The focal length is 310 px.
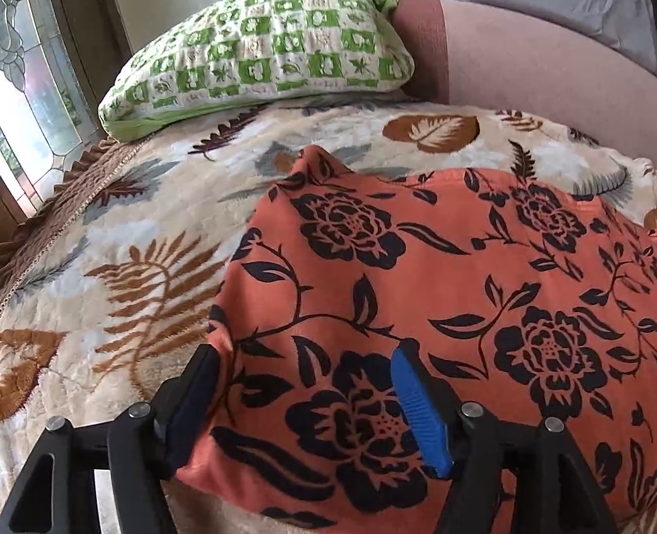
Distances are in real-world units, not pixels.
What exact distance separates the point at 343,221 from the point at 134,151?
402mm

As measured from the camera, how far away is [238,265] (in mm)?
157

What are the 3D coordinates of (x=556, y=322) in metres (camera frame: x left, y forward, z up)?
(-0.134, 0.140, -0.032)

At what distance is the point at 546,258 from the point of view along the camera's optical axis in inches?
6.74

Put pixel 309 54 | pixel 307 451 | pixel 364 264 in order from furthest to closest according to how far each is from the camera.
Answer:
pixel 309 54
pixel 364 264
pixel 307 451

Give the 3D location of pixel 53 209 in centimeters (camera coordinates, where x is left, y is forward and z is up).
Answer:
(41.8, 32.0, 9.2)

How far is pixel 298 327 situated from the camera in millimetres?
137

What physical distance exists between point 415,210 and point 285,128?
0.751 ft

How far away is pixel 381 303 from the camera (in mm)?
157

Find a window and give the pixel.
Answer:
(0,75)

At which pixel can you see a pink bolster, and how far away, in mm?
(528, 66), 364 mm

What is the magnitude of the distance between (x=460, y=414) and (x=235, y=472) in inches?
3.02

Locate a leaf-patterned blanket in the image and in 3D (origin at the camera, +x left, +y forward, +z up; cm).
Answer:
(115,275), at (18.3, 21.7, -0.7)

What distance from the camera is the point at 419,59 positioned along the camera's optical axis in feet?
1.406

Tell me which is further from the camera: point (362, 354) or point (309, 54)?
point (309, 54)

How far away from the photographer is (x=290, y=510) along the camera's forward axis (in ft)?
0.264

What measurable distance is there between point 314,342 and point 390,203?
124 millimetres

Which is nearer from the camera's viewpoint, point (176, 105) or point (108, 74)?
point (176, 105)

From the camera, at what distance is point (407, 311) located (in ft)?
0.504

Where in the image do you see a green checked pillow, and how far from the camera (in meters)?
[254,45], 0.335 meters

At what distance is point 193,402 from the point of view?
0.079 m
